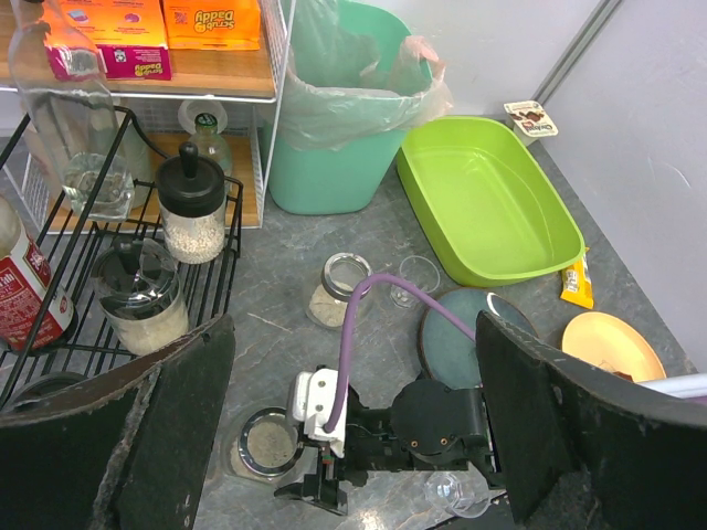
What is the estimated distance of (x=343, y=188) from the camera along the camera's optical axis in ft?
2.223

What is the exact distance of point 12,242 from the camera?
28.6cm

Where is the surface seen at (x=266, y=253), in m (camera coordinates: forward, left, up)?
(0.673, 0.145, 0.020)

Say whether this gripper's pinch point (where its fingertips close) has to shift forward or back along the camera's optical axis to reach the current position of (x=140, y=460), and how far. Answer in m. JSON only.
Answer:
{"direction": "back", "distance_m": 0.065}

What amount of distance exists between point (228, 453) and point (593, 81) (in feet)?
3.291

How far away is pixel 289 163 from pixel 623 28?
0.747m

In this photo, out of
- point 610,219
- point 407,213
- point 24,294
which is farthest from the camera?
point 610,219

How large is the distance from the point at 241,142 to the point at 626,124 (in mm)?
767

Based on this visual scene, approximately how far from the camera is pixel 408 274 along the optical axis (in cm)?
72.4

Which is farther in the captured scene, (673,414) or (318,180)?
(318,180)

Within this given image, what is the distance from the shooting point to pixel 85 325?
21.49 inches

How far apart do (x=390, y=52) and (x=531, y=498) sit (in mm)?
675

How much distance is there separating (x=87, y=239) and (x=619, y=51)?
102.6 cm

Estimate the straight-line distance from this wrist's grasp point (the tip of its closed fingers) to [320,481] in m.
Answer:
0.274

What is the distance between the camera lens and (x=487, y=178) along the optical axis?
2.951ft

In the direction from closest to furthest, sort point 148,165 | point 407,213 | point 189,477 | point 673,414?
point 673,414 < point 189,477 < point 148,165 < point 407,213

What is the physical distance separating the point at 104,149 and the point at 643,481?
18.88 inches

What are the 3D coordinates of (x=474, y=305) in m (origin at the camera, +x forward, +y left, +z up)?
(0.720, -0.190, -0.065)

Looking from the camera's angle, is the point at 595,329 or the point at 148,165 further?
the point at 595,329

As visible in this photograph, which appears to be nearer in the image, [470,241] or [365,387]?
[365,387]

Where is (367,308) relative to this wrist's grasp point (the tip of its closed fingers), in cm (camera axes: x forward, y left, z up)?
(52.1, -1.3, -4.6)

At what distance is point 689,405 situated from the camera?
71mm

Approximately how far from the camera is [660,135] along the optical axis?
32.46 inches

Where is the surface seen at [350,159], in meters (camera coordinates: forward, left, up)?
(0.618, 0.014, 0.152)

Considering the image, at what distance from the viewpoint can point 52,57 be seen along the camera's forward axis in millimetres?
353

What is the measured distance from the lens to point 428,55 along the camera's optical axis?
59.1 cm

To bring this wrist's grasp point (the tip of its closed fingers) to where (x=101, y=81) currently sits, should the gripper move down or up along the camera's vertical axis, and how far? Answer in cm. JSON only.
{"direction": "up", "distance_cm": 18.8}
